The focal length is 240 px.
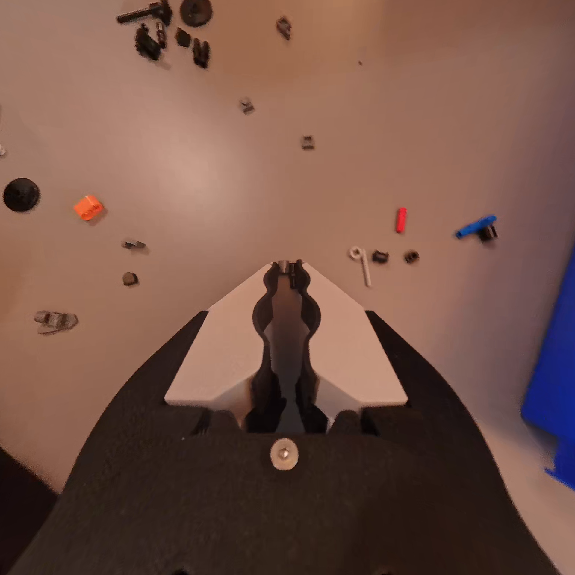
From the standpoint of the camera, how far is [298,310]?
6.00 inches

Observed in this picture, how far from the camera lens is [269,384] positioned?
0.147 m

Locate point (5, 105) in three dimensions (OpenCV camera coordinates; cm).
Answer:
(-20.6, -13.3, 17.6)

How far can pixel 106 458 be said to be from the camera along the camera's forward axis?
0.052 meters

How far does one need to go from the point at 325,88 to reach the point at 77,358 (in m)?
0.245

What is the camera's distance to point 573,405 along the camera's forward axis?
11.3cm

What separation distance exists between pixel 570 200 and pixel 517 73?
93 millimetres

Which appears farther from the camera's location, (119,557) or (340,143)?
(340,143)

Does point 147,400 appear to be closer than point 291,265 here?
Yes

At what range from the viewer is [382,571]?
36 millimetres

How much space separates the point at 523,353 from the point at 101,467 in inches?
7.95

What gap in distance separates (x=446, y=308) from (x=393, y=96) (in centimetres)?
14.7

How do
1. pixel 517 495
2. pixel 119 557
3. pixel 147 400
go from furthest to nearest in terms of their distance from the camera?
pixel 517 495, pixel 147 400, pixel 119 557

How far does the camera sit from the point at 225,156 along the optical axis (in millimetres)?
166

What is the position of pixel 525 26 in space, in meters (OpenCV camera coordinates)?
(0.164, -0.180, 0.167)

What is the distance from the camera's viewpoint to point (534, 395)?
0.437 feet

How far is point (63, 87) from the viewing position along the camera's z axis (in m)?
0.176

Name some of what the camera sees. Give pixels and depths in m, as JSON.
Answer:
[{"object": "white rod", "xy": [367, 273], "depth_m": 0.150}, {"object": "red pin", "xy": [401, 219], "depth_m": 0.151}, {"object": "blue bin", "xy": [553, 358], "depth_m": 0.131}, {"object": "blue pin", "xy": [474, 227], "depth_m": 0.148}]
